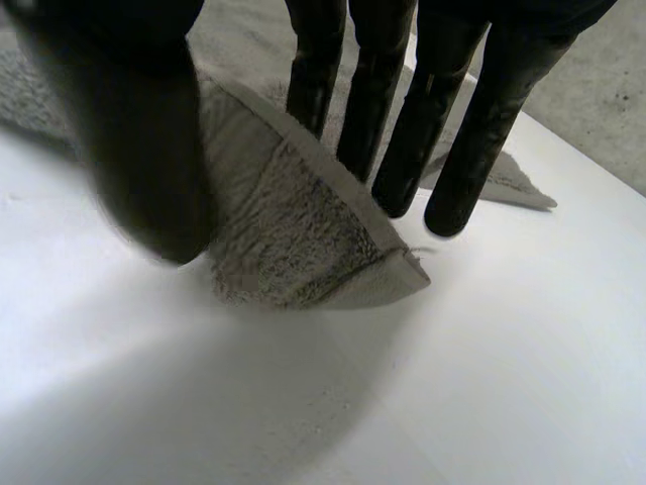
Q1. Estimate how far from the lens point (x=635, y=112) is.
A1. Point (x=635, y=112) sits about 487 mm away.

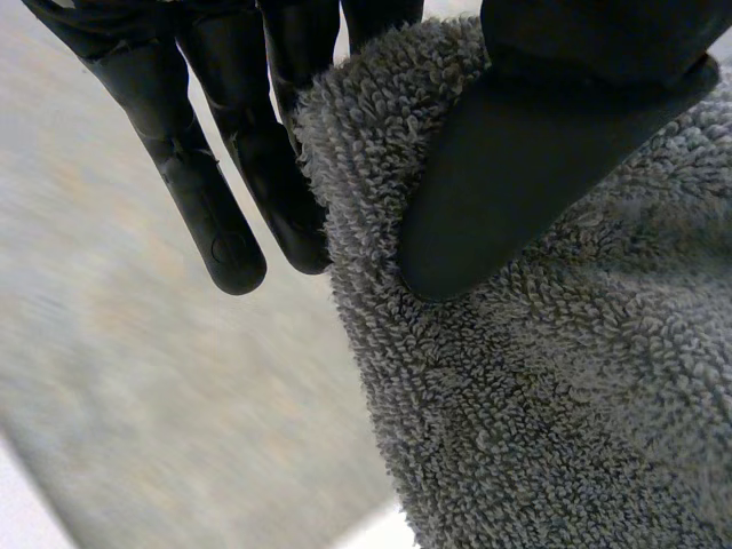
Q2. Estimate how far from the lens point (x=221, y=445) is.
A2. Point (x=221, y=445) sits about 579 mm away.

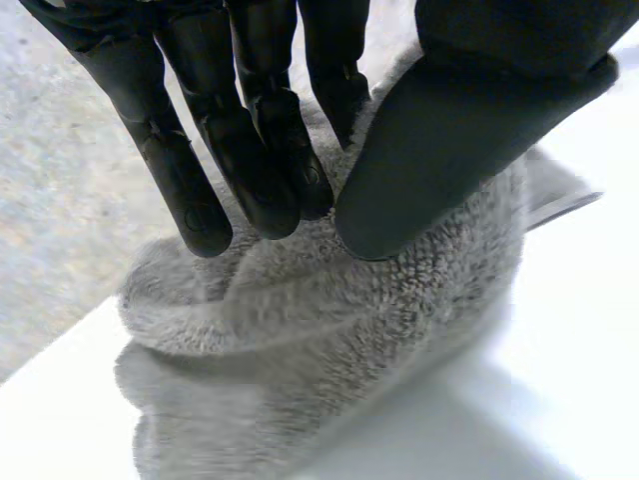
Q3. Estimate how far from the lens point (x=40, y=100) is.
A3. Point (x=40, y=100) sits about 505 mm away.

